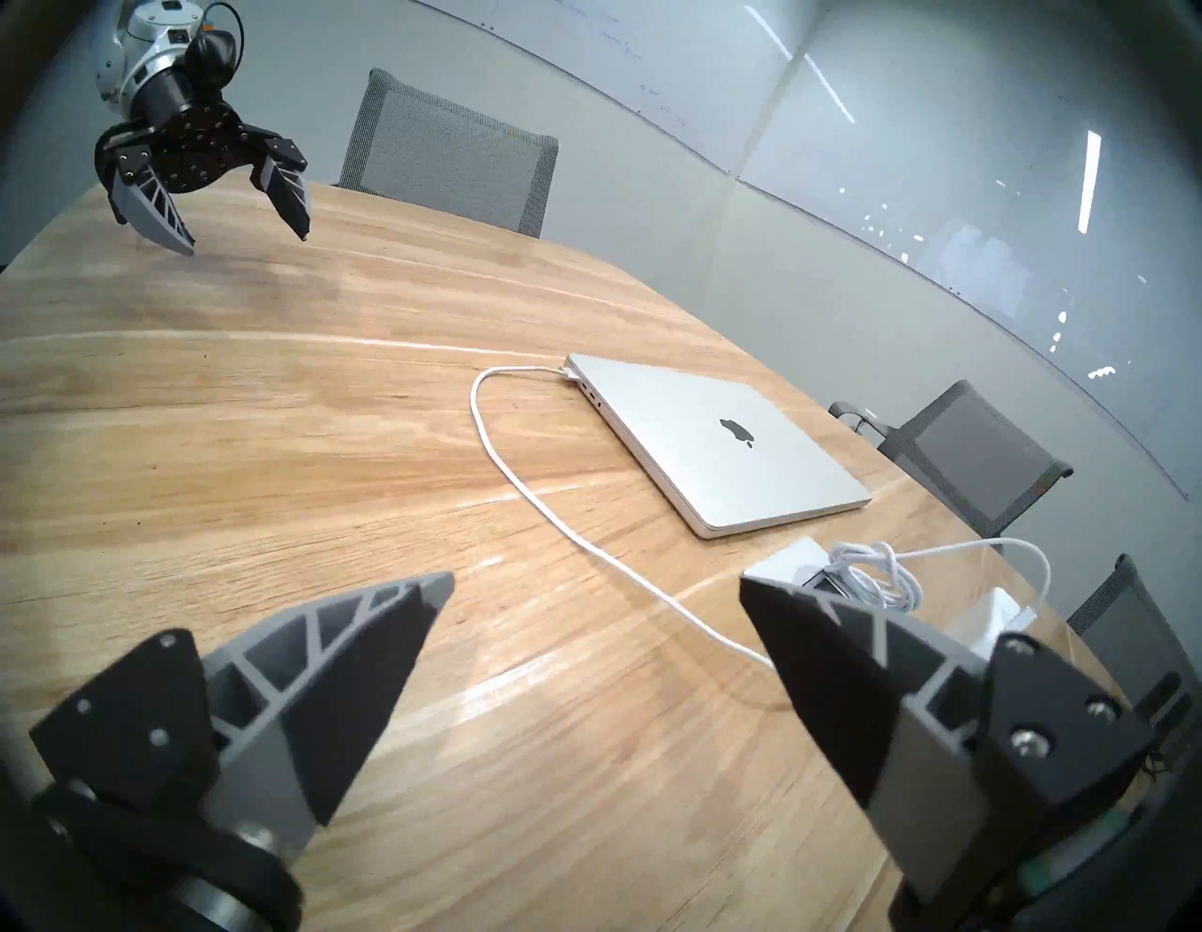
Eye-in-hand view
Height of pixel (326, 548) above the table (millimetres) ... 0
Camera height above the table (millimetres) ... 172
